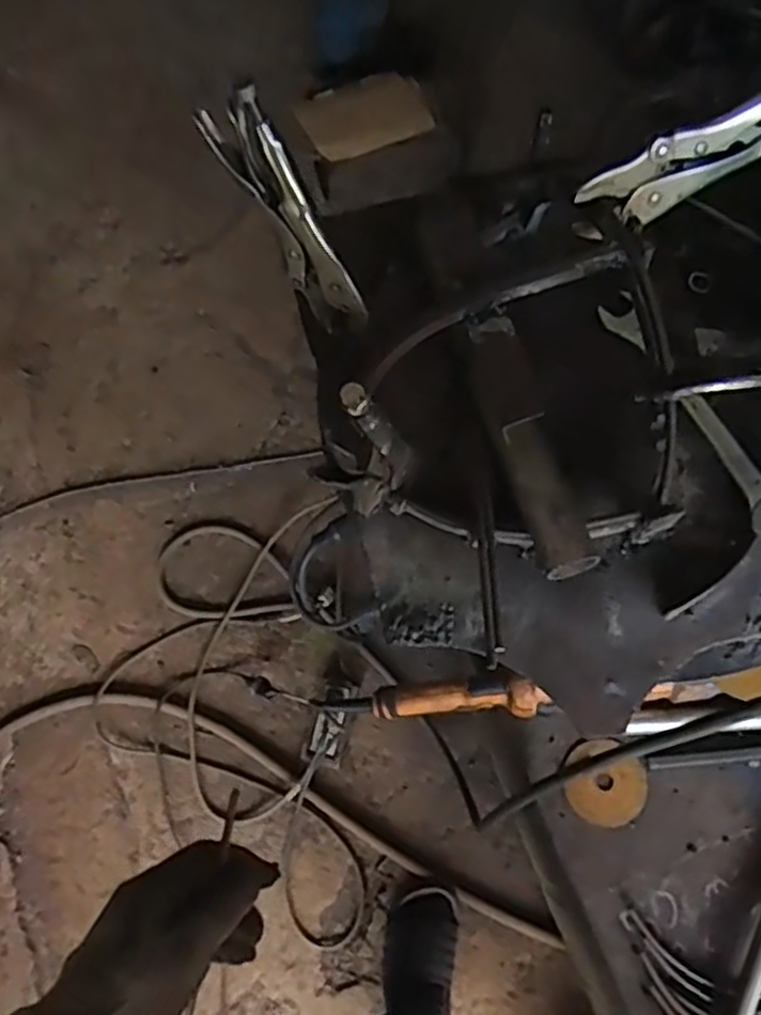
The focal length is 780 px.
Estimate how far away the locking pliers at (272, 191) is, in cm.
48.3
